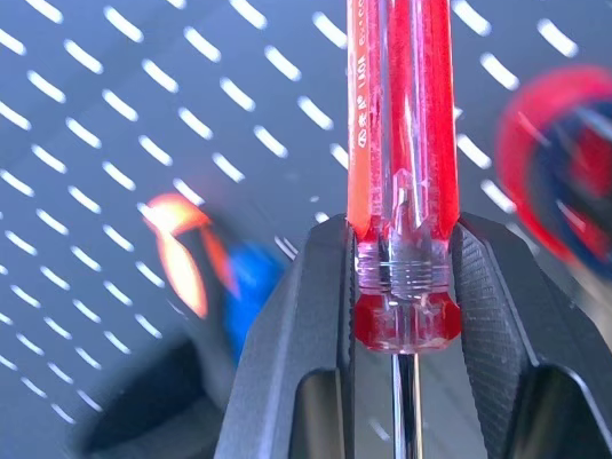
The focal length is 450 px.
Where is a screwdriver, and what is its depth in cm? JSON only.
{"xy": [403, 215], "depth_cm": 9.0}
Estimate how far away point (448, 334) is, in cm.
8.8
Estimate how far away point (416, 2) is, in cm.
9.4
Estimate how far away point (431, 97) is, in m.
0.09
